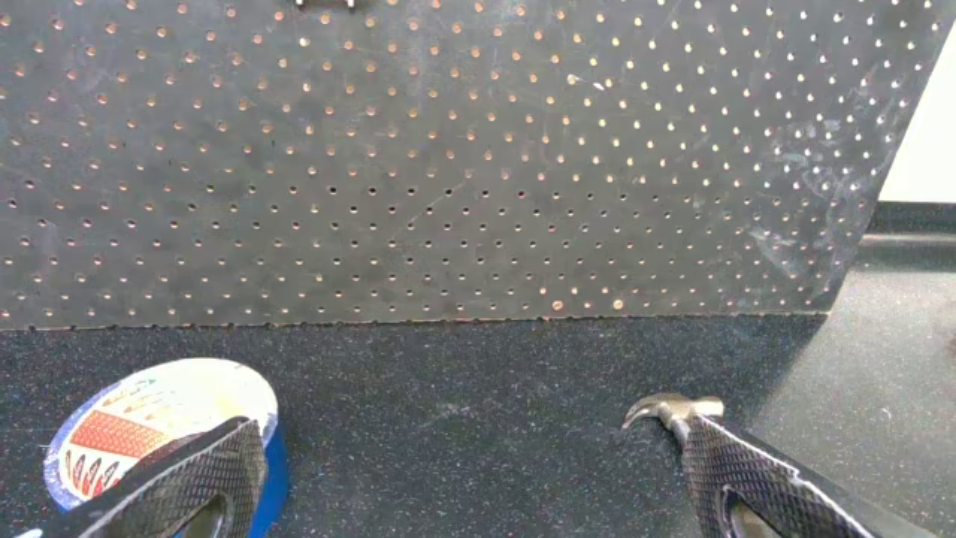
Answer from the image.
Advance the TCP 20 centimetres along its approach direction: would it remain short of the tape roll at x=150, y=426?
nope
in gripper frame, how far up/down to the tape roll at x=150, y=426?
down 11.7 centimetres
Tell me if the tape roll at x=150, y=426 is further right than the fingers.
nope
